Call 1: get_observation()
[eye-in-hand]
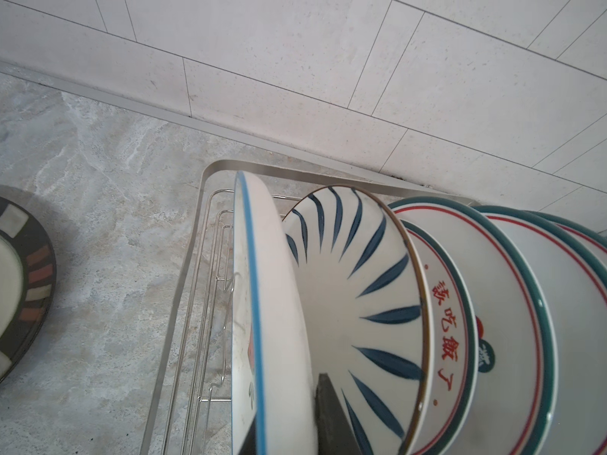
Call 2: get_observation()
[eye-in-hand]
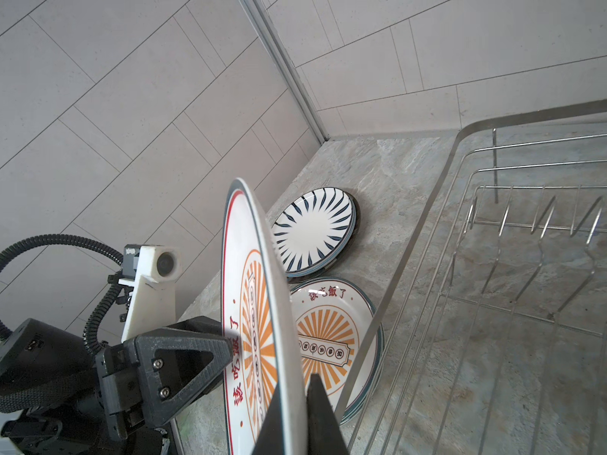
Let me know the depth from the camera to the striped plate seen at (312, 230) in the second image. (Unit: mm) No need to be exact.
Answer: 515 mm
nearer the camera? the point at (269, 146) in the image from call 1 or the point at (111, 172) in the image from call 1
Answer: the point at (111, 172) in the image from call 1
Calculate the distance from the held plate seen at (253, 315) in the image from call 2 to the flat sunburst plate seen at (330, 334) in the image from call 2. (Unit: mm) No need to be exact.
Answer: 244 mm
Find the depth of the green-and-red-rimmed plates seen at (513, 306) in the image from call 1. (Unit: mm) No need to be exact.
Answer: 143 mm
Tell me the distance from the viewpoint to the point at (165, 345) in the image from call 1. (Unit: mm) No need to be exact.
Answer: 250 mm
